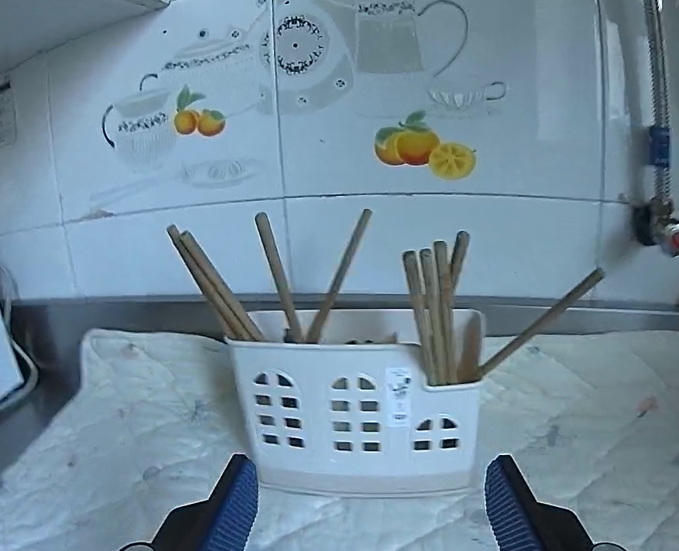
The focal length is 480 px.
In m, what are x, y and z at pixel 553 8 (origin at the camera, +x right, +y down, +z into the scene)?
(0.204, -0.275, 0.388)

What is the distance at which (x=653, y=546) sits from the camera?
26.0 centimetres

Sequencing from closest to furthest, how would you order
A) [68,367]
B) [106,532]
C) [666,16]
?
[106,532]
[666,16]
[68,367]

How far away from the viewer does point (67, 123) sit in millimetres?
536

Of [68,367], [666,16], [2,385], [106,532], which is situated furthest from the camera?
[68,367]

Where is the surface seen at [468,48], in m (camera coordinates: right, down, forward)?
(0.121, -0.228, 0.422)

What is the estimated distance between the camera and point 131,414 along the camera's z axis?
51.3cm

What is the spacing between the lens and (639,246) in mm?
434

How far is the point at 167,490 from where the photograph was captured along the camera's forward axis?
38.2 cm

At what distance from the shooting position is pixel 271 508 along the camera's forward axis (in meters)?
0.358

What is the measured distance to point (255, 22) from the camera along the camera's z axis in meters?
0.455

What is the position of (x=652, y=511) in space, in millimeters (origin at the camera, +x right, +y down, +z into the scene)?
(259, 187, 295)

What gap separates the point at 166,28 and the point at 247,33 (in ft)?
0.342

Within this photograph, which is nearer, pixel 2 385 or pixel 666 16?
pixel 666 16

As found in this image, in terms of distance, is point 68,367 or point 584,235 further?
point 68,367

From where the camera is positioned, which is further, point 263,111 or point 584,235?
point 263,111

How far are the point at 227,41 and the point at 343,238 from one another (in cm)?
25.7

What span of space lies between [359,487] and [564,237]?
12.56 inches

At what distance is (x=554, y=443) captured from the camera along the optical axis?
1.331 ft

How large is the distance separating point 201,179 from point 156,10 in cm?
22.1

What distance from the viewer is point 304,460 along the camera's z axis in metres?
0.370

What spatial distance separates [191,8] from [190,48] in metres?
0.049

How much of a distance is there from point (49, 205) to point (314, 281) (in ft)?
1.311
